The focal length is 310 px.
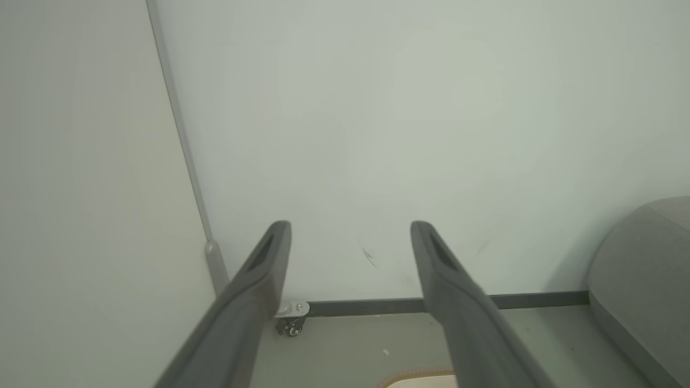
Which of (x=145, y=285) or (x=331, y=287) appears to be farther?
(x=331, y=287)

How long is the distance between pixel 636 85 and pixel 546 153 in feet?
0.64

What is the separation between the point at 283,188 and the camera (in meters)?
0.61

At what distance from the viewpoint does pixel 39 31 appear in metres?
0.29

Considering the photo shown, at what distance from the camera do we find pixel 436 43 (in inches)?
19.57

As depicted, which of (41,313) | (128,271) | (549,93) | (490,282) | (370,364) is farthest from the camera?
(490,282)

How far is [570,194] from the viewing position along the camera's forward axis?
613mm

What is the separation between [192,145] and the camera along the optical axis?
0.58 m

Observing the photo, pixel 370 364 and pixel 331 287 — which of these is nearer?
pixel 370 364

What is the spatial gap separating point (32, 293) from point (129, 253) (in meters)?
0.13

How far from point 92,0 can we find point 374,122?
42.7 cm

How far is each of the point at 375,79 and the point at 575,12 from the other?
1.144 feet

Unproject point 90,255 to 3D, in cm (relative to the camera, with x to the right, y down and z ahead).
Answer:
(-29.9, 7.2, 35.8)

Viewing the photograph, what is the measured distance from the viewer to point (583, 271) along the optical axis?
2.310ft

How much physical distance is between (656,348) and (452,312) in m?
0.71

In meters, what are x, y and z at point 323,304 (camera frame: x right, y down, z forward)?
(-0.050, 0.270, 0.747)

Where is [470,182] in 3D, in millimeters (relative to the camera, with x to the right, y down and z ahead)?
(257, -23, 607)

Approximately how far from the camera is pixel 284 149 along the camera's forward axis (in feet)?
1.91

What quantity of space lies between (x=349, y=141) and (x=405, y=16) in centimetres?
22.9

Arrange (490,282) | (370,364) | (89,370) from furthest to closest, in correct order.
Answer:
1. (490,282)
2. (370,364)
3. (89,370)

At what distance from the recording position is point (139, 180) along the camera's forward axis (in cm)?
44.3

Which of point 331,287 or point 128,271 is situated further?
point 331,287

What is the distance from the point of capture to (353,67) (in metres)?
0.52
